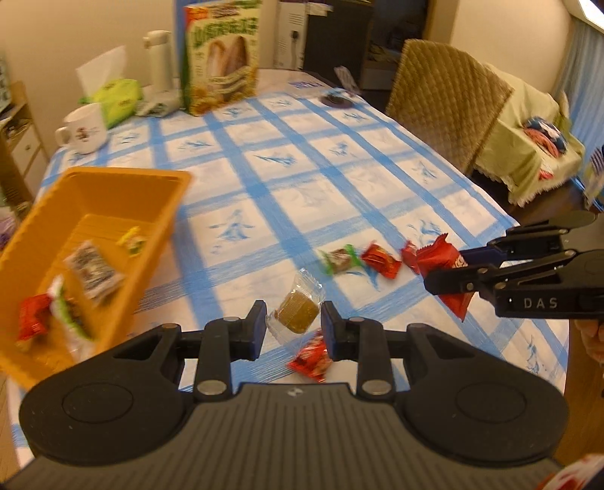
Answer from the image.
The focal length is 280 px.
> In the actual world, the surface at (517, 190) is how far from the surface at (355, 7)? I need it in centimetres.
It comes to 150.4 cm.
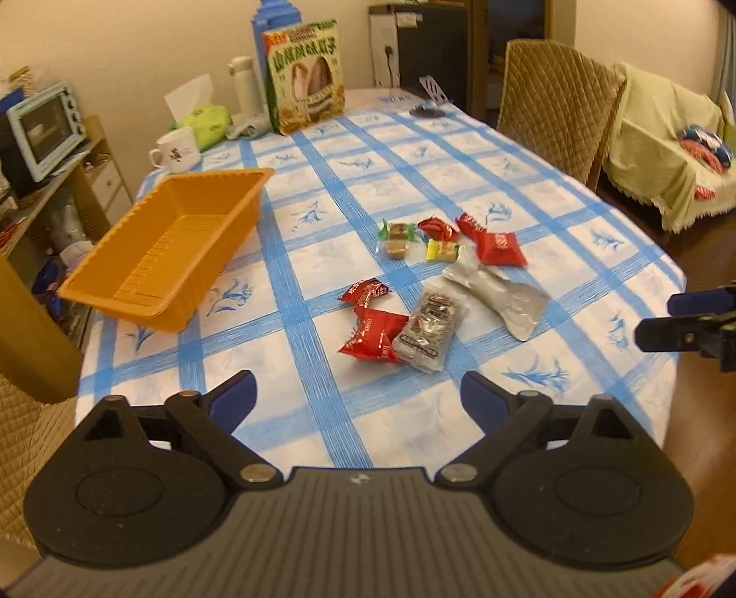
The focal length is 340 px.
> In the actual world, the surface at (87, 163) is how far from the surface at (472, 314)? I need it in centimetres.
It comes to 150.3 cm.
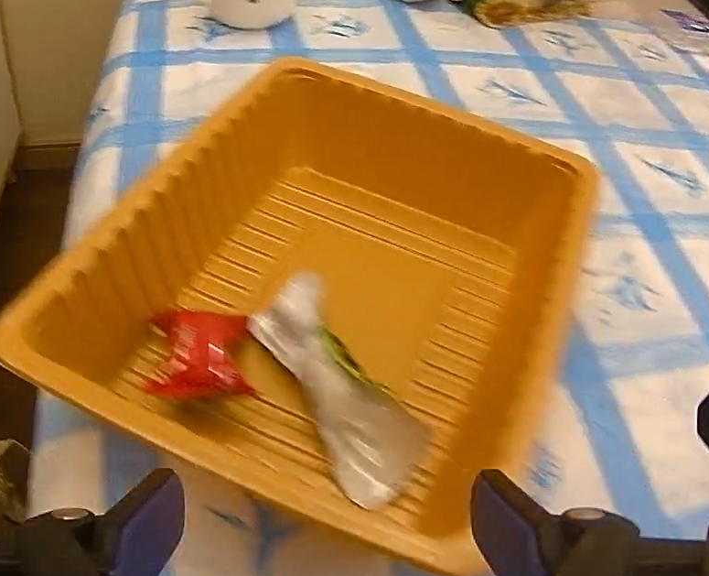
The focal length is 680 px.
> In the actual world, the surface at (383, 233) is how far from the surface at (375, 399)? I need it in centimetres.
It comes to 14.0 cm.
